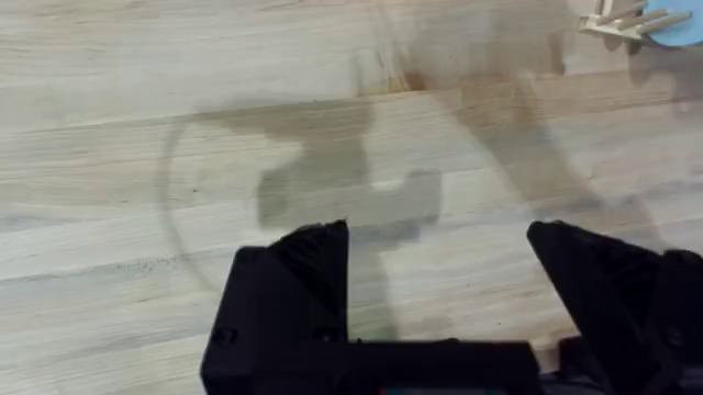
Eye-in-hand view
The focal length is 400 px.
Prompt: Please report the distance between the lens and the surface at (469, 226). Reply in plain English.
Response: Around 45.8 cm.

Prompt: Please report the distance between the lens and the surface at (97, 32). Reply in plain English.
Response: Around 37.3 cm.

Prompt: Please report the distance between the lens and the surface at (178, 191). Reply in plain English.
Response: Around 40.5 cm.

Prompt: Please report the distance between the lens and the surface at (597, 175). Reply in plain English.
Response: Around 47.3 cm.

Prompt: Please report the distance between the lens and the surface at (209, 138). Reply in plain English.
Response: Around 40.2 cm.

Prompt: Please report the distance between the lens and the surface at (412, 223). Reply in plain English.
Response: Around 44.7 cm.

